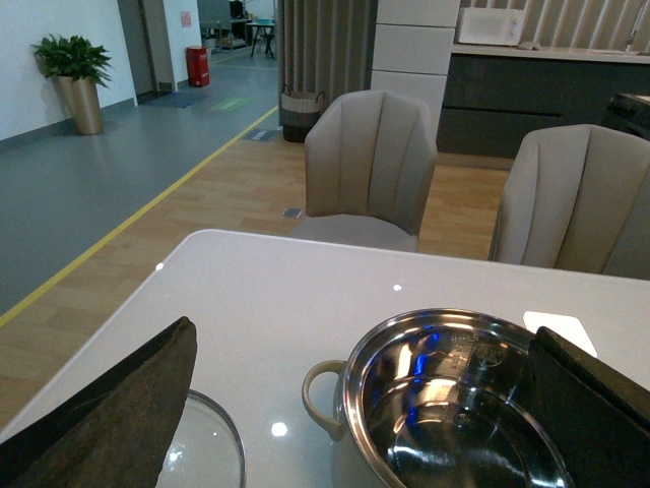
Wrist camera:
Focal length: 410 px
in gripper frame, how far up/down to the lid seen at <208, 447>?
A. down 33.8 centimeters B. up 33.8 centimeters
A. down 33.8 centimeters

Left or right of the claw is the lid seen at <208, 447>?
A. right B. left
B. left

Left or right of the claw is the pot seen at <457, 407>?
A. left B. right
B. right

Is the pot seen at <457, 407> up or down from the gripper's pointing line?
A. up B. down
B. down

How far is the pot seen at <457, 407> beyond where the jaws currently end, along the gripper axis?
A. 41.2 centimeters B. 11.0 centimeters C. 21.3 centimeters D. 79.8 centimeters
C. 21.3 centimeters

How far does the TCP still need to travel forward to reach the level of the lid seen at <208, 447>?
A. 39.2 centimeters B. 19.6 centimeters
B. 19.6 centimeters

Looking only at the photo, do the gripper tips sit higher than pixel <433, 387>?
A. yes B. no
A. yes

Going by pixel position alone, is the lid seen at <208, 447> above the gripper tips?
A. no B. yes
A. no

